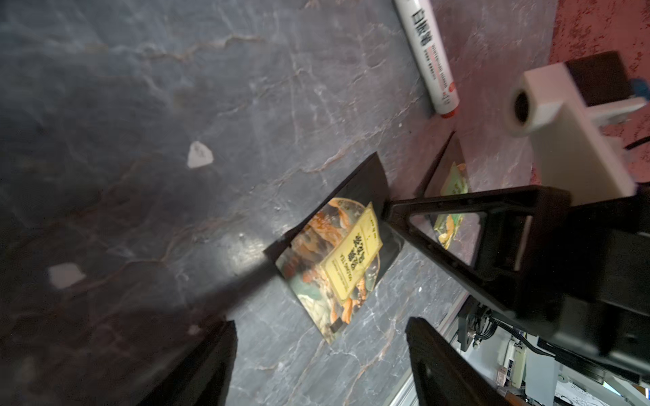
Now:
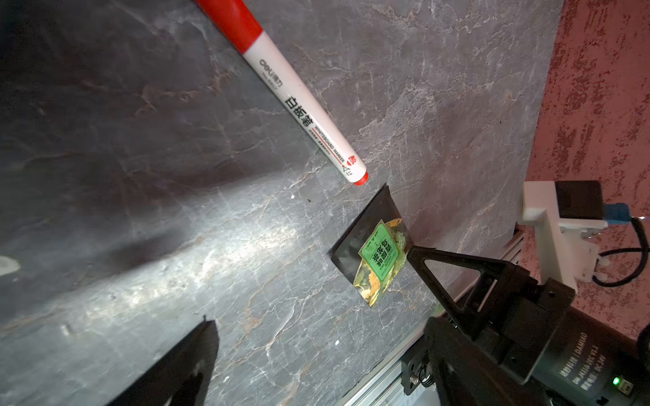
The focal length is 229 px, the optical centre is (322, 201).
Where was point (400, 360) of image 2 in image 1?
[458, 316]
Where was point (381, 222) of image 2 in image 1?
[454, 165]
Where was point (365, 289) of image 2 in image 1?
[442, 233]
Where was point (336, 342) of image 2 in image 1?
[419, 289]
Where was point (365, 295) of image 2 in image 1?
[441, 240]
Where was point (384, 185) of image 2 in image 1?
[455, 127]
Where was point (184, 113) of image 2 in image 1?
[337, 16]
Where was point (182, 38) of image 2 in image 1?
out of view
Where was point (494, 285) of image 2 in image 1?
moved
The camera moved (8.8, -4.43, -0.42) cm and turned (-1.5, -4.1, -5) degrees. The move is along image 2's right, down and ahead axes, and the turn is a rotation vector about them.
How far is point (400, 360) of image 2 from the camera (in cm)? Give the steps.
Same point in image 1: (458, 316)
Lens distortion: small, but non-square pixels can throw off triangulation
Depth by eye ≈ 30.3 cm
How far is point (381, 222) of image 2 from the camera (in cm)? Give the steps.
Same point in image 1: (454, 165)
Lens distortion: small
Without the rotation = (454, 165) rotated by (1.5, 4.1, 5) degrees = (480, 170)
Disparity in x = 480 - 381 = 99 px
Pixels from centre = 480 - 322 = 158 px
Depth = (focal length * move right - pixels from centre * move ahead) / disparity = (229 * 8.8 - 158 * (-0.42)) / 99 = (2015.2 - (-66.36)) / 99 = 2081.56 / 99 = 21.0 cm
